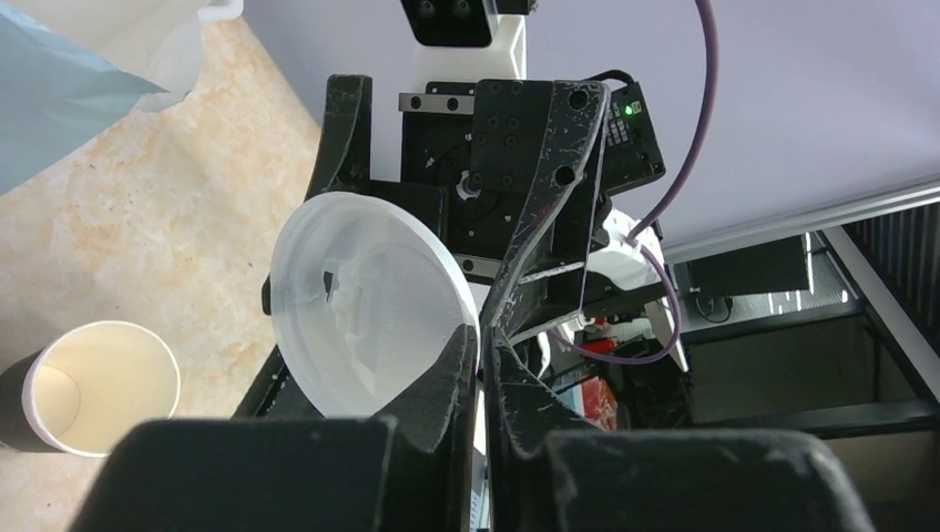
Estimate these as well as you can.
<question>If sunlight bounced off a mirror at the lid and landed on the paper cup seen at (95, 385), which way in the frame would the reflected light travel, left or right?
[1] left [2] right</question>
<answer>[1]</answer>
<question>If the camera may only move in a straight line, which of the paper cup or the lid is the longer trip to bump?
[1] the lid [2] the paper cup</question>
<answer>[2]</answer>
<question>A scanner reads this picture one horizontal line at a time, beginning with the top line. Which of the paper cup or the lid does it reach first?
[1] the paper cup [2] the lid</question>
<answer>[2]</answer>
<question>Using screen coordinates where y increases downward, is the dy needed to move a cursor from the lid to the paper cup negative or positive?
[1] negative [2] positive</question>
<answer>[2]</answer>
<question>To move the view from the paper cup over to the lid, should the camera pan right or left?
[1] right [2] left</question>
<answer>[1]</answer>
